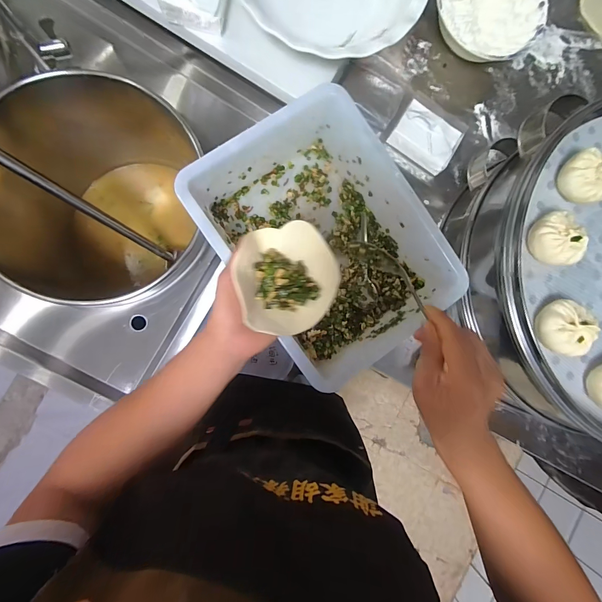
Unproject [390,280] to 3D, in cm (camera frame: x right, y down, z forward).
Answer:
(15.4, -3.5, 55.6)

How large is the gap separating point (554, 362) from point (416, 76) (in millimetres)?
529

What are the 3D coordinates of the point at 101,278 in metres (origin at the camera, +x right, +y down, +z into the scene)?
(-0.467, -0.052, 0.761)

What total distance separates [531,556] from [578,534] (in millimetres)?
1197

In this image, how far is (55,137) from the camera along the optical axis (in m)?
0.56

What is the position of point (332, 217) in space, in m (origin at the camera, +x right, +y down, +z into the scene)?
(0.055, -0.143, 0.557)

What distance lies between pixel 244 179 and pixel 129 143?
284 mm

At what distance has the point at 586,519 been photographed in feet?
3.46

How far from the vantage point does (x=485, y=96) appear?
1.991ft

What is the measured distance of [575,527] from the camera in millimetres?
1076

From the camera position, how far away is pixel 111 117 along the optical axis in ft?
1.86

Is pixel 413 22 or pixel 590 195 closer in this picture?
pixel 590 195

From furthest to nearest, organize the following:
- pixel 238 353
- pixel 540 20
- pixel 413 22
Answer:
pixel 540 20 → pixel 413 22 → pixel 238 353

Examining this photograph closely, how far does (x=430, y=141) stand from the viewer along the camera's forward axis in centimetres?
55.6

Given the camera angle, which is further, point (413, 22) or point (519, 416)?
point (519, 416)

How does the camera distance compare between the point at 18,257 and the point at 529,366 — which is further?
the point at 18,257

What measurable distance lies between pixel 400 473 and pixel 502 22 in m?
1.43

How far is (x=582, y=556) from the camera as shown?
3.410 feet

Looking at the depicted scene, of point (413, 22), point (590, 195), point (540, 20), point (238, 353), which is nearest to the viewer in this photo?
point (238, 353)

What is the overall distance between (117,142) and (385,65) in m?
0.51

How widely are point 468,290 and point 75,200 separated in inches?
26.27

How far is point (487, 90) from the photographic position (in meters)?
0.61

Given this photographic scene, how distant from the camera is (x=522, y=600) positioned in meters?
0.29
